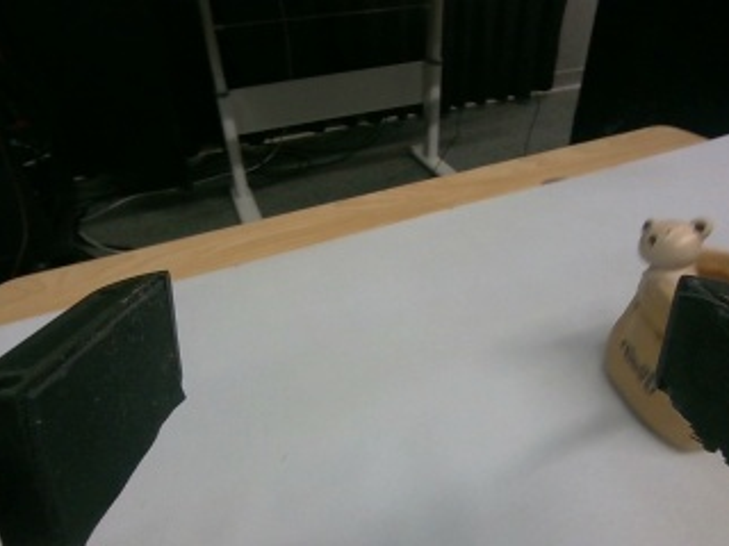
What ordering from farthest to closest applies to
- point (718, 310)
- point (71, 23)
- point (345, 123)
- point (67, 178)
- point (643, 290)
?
point (345, 123)
point (67, 178)
point (71, 23)
point (643, 290)
point (718, 310)

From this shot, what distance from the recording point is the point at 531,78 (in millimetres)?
2589

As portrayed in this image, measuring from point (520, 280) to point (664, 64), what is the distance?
1.172 metres

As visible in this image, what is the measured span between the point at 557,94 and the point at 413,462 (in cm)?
280.7

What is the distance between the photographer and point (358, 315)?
1.128ft

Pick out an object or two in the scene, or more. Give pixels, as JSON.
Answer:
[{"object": "pot", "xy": [648, 351]}]

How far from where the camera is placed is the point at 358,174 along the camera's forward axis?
1.912m

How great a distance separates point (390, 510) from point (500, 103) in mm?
2623

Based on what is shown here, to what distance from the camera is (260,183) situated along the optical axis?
1.879m

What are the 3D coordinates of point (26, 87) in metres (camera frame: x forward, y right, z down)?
(1.587, -1.091, -0.600)

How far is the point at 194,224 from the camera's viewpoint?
1.659 m

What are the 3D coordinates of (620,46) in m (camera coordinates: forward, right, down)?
(1.316, 0.694, -0.613)

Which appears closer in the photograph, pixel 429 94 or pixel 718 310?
pixel 718 310

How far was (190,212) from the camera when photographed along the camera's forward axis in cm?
172.7

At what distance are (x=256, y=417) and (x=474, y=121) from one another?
7.528ft

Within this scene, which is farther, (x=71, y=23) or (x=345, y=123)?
(x=345, y=123)

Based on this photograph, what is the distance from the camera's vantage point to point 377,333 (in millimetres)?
329

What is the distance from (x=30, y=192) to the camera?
124.8 centimetres
